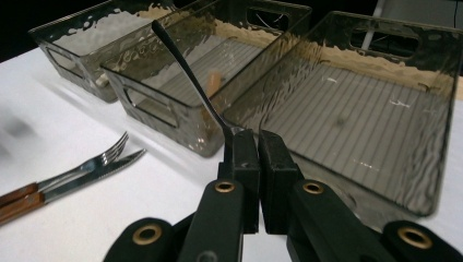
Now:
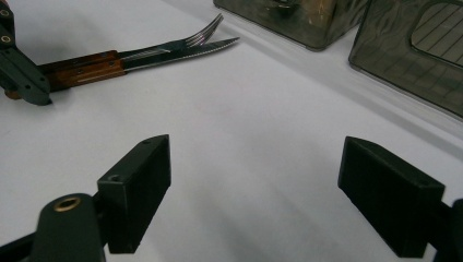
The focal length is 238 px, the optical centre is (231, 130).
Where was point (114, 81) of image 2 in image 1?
[35, 214]
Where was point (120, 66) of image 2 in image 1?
[40, 199]
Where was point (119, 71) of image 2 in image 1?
[39, 204]
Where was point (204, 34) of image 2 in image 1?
[117, 151]
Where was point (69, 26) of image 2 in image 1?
out of view
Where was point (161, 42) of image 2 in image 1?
[79, 162]
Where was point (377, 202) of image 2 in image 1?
on the gripper
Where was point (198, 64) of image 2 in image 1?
[112, 184]
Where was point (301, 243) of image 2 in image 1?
out of view
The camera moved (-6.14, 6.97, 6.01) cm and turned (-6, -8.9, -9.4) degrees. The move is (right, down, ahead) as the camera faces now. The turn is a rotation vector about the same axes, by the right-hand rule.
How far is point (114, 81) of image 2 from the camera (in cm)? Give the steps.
Same point in image 1: (35, 214)
Lens distortion: small
Without the rotation = (35, 214) rotated by (6, 8.9, 9.4) degrees = (86, 154)
Disparity in y = 154 - 81 = 73 px
Pixels from centre = 154 - 130 = 24 px
Depth = (focal length * move down - pixels from centre * move ahead) / disparity = (238 * 6.97 - 24 * 6.01) / 73 = (1658.86 - 144.24) / 73 = 1514.62 / 73 = 20.7 cm
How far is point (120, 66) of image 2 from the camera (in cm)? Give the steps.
Same point in image 1: (40, 199)
Lens distortion: small
Without the rotation = (40, 199) rotated by (6, 8.9, 9.4) degrees = (91, 142)
Disparity in y = 142 - 66 = 76 px
Pixels from centre = 142 - 130 = 12 px
Depth = (focal length * move down - pixels from centre * move ahead) / disparity = (238 * 6.97 - 12 * 6.01) / 76 = (1658.86 - 72.12) / 76 = 1586.74 / 76 = 20.9 cm
